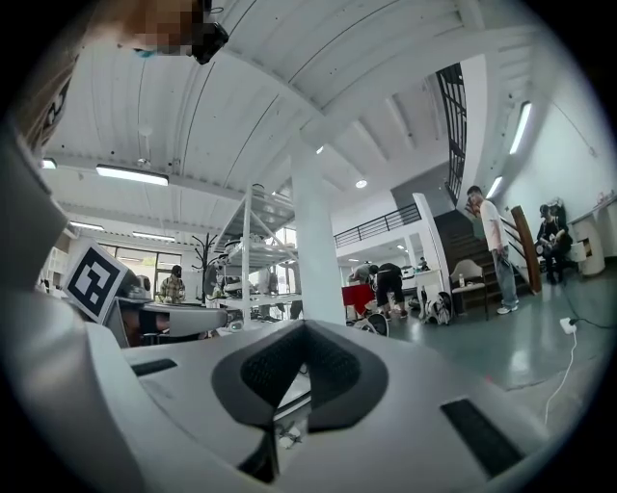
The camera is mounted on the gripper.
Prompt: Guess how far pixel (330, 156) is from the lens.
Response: 177.6 inches

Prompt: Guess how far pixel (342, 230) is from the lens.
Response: 268.8 inches

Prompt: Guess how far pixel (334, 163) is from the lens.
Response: 190.3 inches

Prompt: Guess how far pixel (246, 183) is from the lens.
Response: 82.9 inches

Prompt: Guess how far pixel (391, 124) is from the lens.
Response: 137.2 inches

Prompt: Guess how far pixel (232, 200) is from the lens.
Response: 85.2 inches

